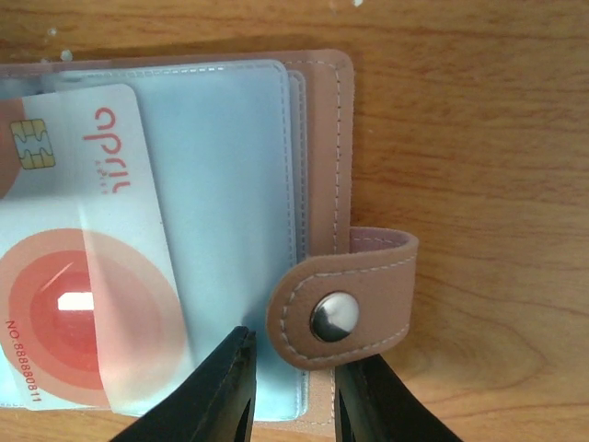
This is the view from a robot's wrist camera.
> Depth of the surface at column 421, row 47 from the viewer, in millimetres? Digits only.
80
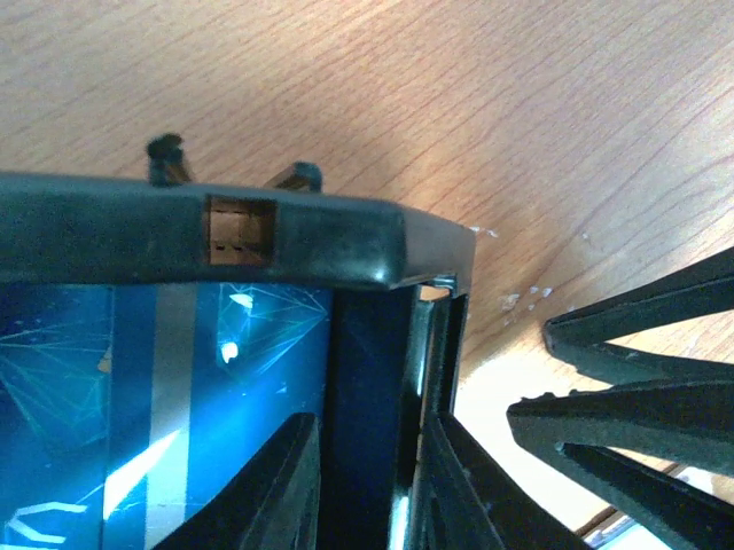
> Depth of the surface at column 373, row 470 from the viewer, in millimetres? Digits only.
98
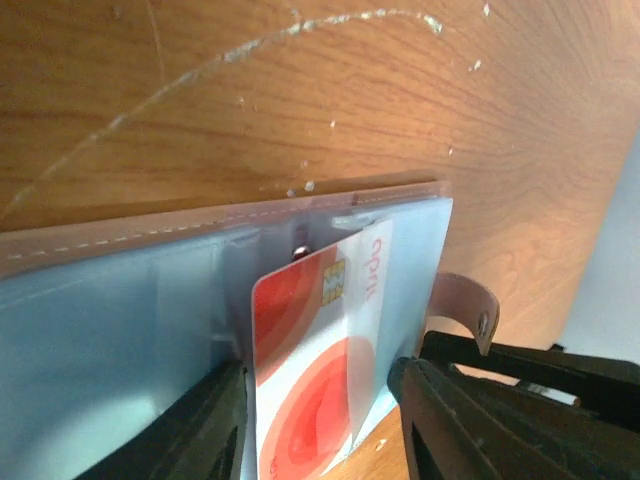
> Depth of the surface at column 205, row 300 from the viewer, in millimetres? Digits only.
84
